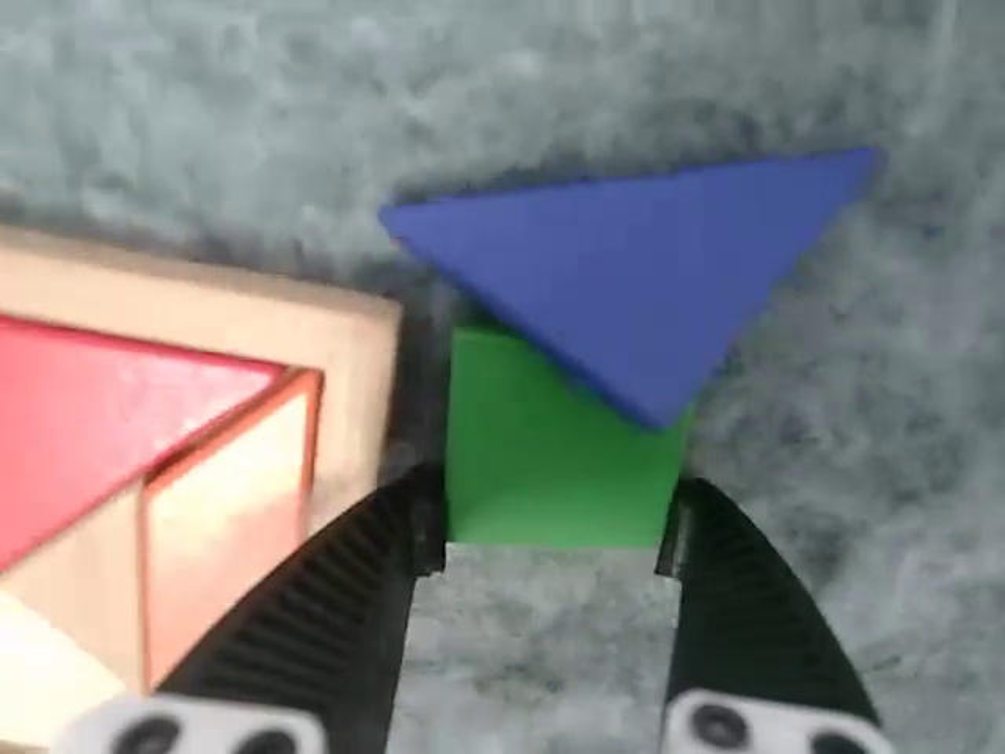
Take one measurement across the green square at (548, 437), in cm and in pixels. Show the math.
True size ≈ 3.5 cm
Endpoints: (447, 432), (683, 444)
Size in pixels = √((683 − 447)² + (444 − 432)²) = 236 px
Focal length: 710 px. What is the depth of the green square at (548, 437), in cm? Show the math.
Distance from the camera = focal length × true size ÷ size in pixels = 710 × 3.5 ÷ 236 = 10.5 cm
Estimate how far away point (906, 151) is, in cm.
9.5
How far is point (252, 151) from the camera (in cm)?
10.1
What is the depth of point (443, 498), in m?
0.11
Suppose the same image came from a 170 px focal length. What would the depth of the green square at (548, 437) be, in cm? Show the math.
Distance from the camera = focal length × true size ÷ size in pixels = 170 × 3.5 ÷ 236 = 2.5 cm
